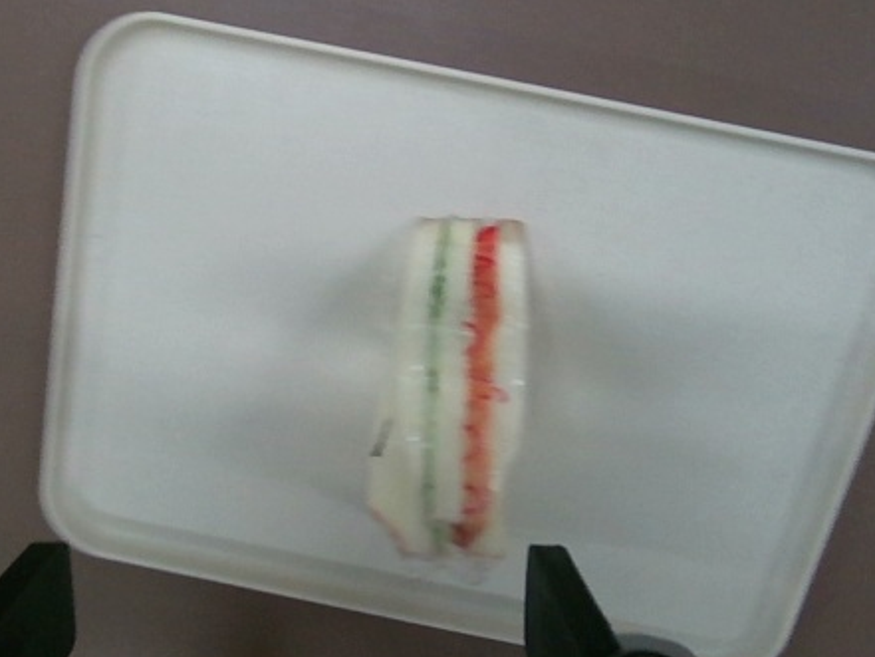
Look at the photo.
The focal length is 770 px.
From one position equally far from both, which of the tray at [221, 201] or the sandwich would still fit entirely in the frame at a tighter zoom?
the sandwich
If the tray at [221, 201] swapped spots with whatever lies at the centre of the frame, would the centre item head right or left?
left
